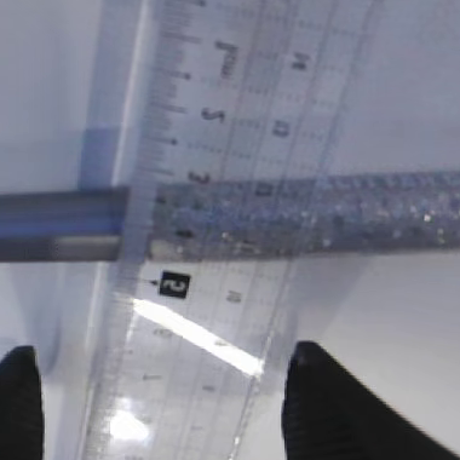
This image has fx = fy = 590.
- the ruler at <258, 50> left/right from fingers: 1.4 centimetres to the right
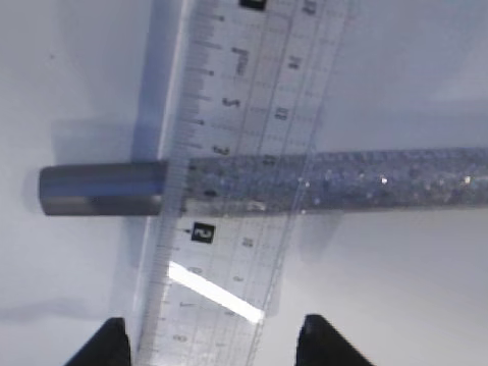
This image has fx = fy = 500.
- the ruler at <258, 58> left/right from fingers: 1.0 centimetres to the right
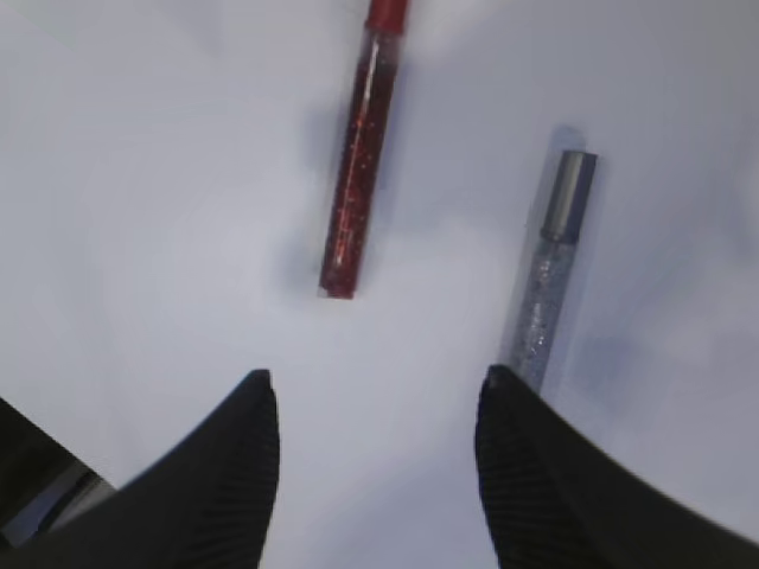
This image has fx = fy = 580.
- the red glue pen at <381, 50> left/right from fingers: 0.4 centimetres to the right
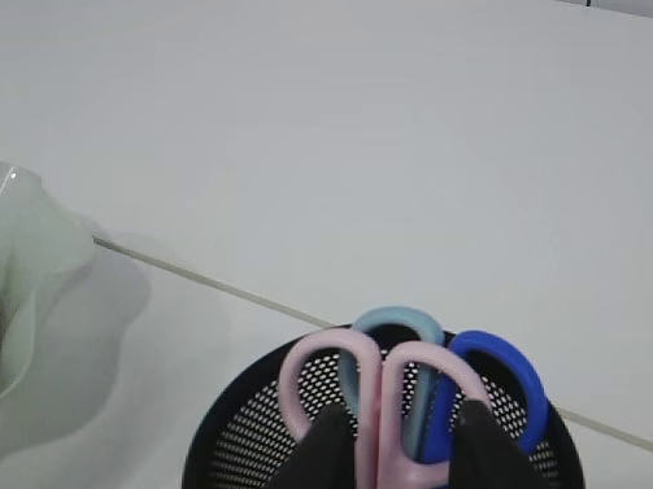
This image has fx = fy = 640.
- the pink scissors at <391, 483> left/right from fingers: 0.2 centimetres to the left
